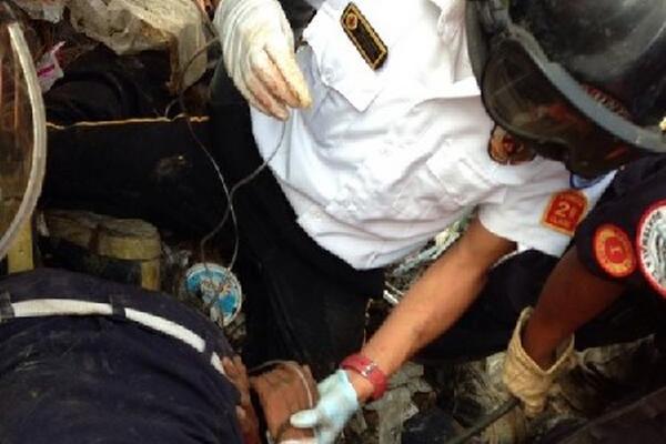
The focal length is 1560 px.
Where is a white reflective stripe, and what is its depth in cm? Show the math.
Position in the image: (107, 310)
Edges: (13, 303), (218, 356)
Span in pixels = √((218 - 13)² + (356 - 303)²) = 212 px
Actual span ≈ 27.3 cm
Depth = focal length · actual span / span in pixels = 1560 · 27.3 / 212 = 200.9 cm
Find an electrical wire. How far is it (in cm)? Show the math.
Position in the image: (215, 165)
Edges: (198, 6), (209, 308)
Span in pixels = √((209 - 198)² + (308 - 6)²) = 302 px
Actual span ≈ 48.9 cm
Depth = focal length · actual span / span in pixels = 1560 · 48.9 / 302 = 252.6 cm
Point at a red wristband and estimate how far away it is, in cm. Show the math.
Position in the image: (367, 372)
Edges: (347, 356), (385, 390)
Span in pixels = √((385 - 347)² + (390 - 356)²) = 51 px
Actual span ≈ 7.7 cm
Depth = focal length · actual span / span in pixels = 1560 · 7.7 / 51 = 235.5 cm
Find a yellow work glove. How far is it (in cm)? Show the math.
Position in the image: (531, 372)
Edges: (531, 309), (532, 416)
Span in pixels = √((532 - 531)² + (416 - 309)²) = 107 px
Actual span ≈ 17.1 cm
Depth = focal length · actual span / span in pixels = 1560 · 17.1 / 107 = 249.3 cm
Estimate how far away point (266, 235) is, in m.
2.536
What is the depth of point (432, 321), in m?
2.445
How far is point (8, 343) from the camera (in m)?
1.948
